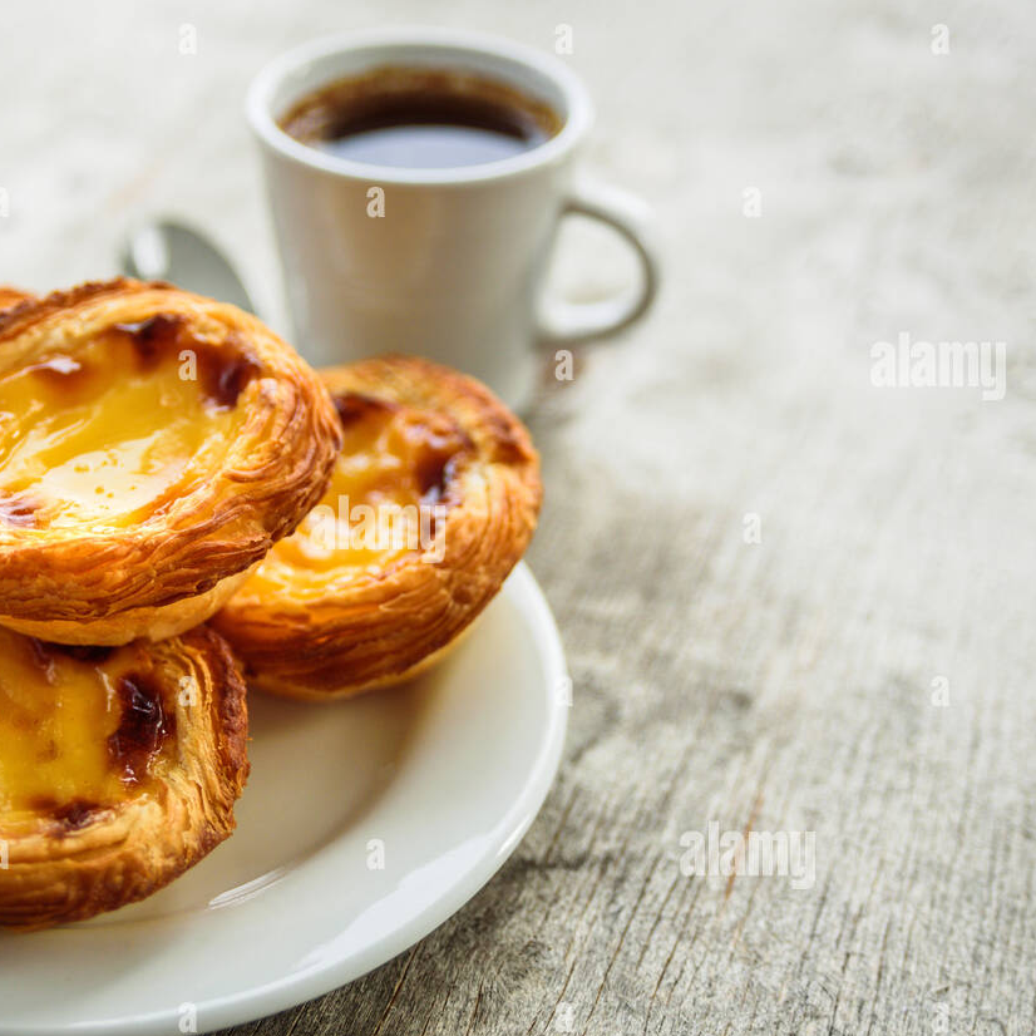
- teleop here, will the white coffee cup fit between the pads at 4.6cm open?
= No.
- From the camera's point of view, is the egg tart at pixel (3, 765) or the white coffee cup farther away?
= white coffee cup
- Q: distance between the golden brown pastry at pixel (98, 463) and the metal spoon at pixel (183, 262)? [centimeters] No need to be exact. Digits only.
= 15
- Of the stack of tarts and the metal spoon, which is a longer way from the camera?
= metal spoon
